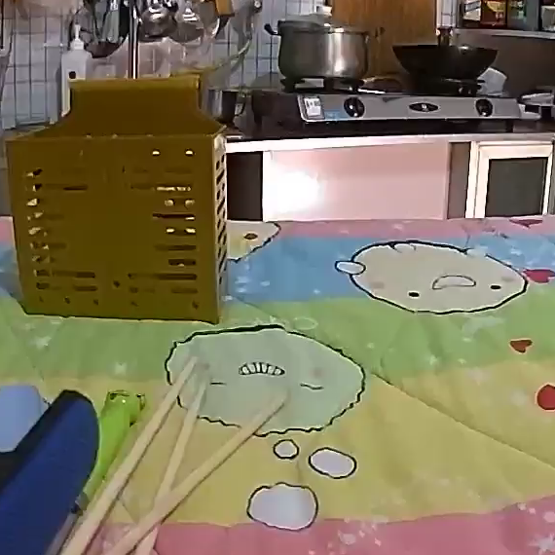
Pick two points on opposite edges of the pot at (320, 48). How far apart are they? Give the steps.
Real size ≈ 23.2 cm
Edges: (280, 45), (367, 43)
Size in pixels = √((367 − 280)² + (45 − 43)²) = 87 px
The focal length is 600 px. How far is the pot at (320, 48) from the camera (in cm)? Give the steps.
Distance = focal length × real size / size in pixels = 600 × 23.2 / 87 = 160.0 cm
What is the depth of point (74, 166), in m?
0.377
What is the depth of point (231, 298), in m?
0.443
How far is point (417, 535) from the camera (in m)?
0.211
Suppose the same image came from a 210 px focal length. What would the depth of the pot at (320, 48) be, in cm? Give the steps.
Distance = focal length × real size / size in pixels = 210 × 23.2 / 87 = 56.0 cm
